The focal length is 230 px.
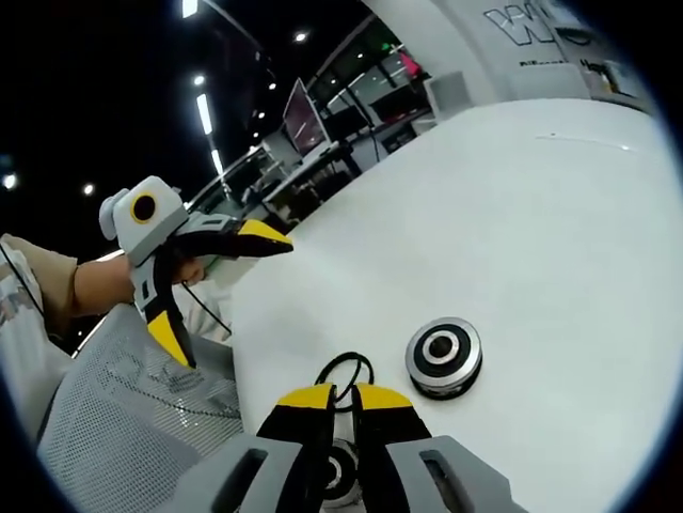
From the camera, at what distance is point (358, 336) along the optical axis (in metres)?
0.170

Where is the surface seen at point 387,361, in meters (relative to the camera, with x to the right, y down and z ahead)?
(0.029, 0.059, 0.138)

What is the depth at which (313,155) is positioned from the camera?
2.231 feet

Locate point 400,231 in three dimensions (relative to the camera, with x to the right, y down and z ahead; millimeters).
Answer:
(65, -45, 250)

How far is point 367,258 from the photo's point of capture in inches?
9.72

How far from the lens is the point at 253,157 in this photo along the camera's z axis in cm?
393.5

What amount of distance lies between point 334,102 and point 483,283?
4.287m

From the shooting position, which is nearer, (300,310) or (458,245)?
(458,245)

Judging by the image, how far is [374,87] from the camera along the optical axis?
8.576 ft

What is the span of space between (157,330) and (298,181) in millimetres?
562

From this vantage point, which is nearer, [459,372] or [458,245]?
[459,372]

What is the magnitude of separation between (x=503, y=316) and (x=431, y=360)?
0.185 feet

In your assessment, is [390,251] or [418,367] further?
[390,251]

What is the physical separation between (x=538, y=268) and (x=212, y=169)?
508.1 centimetres

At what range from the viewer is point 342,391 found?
13.8 cm

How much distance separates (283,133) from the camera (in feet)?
12.788

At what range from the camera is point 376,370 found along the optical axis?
138 mm

